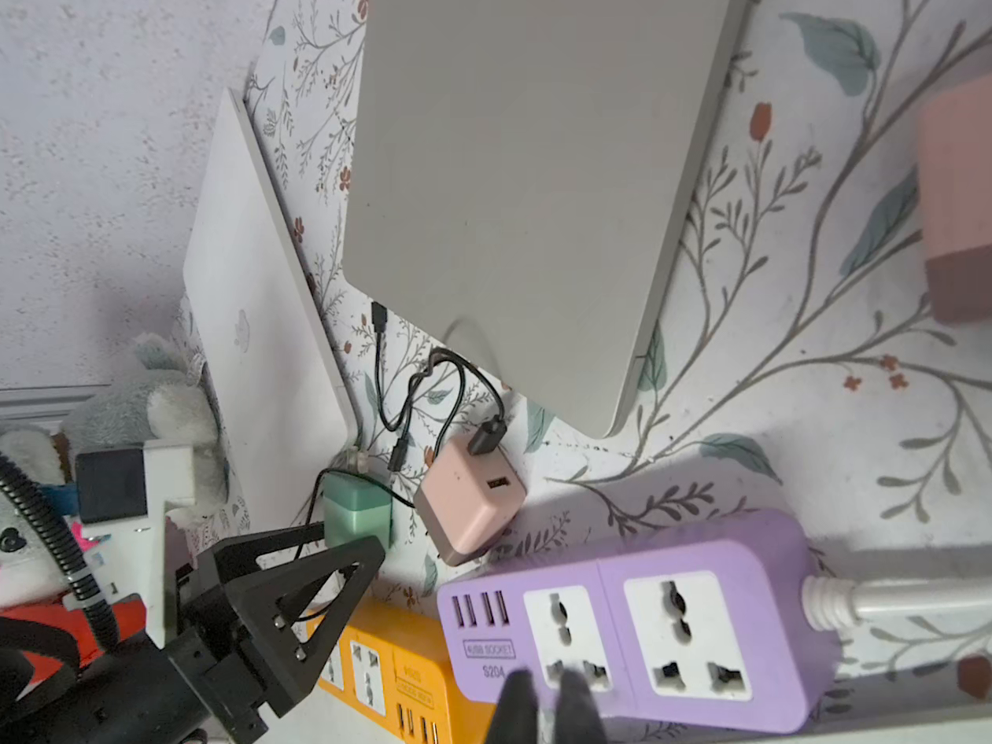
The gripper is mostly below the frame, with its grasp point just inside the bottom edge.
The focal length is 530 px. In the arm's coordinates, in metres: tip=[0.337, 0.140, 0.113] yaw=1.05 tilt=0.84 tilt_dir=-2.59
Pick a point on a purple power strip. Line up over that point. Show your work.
Purple power strip: pixel (669, 612)
Going straight down, the gripper lands at: (730, 584)
Offset right in the image ≈ -0.018 m
Offset up in the image ≈ -0.014 m
Image right, in the arm's axes = (cos(yaw), sin(yaw)) = (cos(1.05), sin(1.05)) = (0.498, 0.867)
Image up, in the arm's axes = (-sin(yaw), cos(yaw)) = (-0.867, 0.498)
Move = offset right * image right + offset up * image up = -0.018 * (0.498, 0.867) + (-0.014) * (-0.867, 0.498) = (0.003, -0.023) m
Target = tip + move = (0.337, 0.140) + (0.003, -0.023) = (0.340, 0.117) m
Length of the move = sqrt(0.003^2 + (-0.023)^2) = 0.023 m
Lined up to begin with (within 0.02 m)? 0.023 >= 0.02, so no
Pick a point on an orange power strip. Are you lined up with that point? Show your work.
Orange power strip: pixel (386, 674)
Going straight down, the gripper lands at: (730, 584)
Offset right in the image ≈ -0.188 m
Offset up in the image ≈ -0.104 m
Image right, in the arm's axes = (cos(yaw), sin(yaw)) = (cos(1.05), sin(1.05)) = (0.498, 0.867)
Image up, in the arm's axes = (-sin(yaw), cos(yaw)) = (-0.867, 0.498)
Move = offset right * image right + offset up * image up = -0.188 * (0.498, 0.867) + (-0.104) * (-0.867, 0.498) = (-0.003, -0.215) m
Target = tip + move = (0.337, 0.140) + (-0.003, -0.215) = (0.334, -0.075) m
Length of the move = sqrt((-0.003)^2 + (-0.215)^2) = 0.215 m
Lined up (within 0.02 m)? 0.215 >= 0.02, so no
